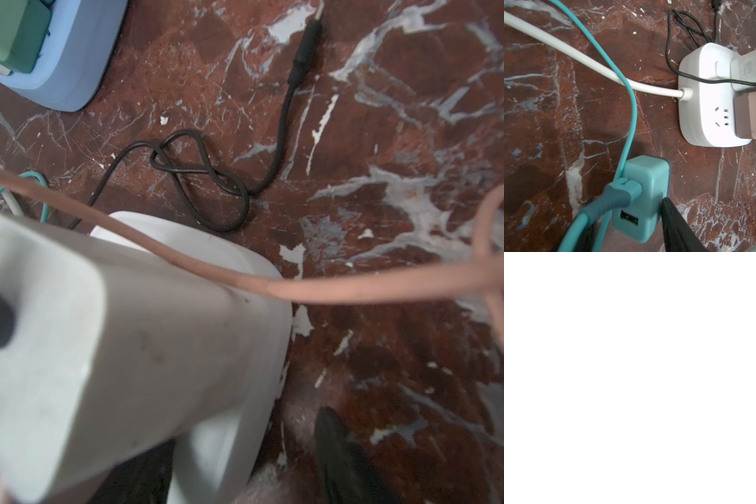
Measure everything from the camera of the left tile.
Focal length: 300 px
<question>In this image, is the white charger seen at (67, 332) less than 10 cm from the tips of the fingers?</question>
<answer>yep</answer>
